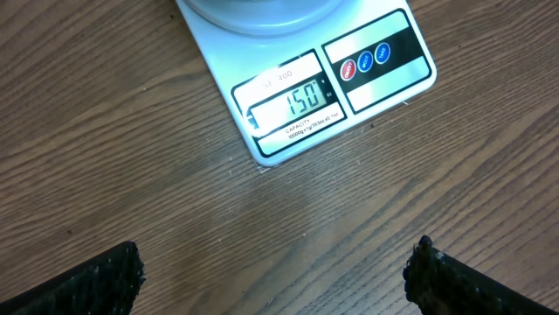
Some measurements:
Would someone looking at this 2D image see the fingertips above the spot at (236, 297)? yes
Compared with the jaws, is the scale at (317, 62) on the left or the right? right
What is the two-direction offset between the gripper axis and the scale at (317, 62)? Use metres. 0.027 right, 0.044 up
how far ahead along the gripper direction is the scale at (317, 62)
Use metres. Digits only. 0.144
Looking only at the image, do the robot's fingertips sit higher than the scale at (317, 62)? no
